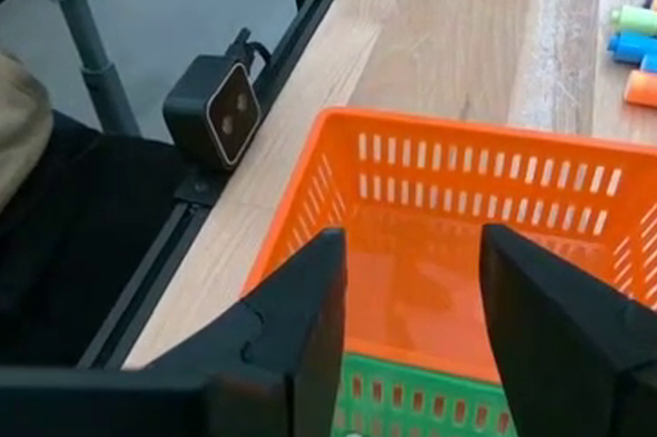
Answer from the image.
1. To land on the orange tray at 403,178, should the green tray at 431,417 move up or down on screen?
up
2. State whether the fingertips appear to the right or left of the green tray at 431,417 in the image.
left
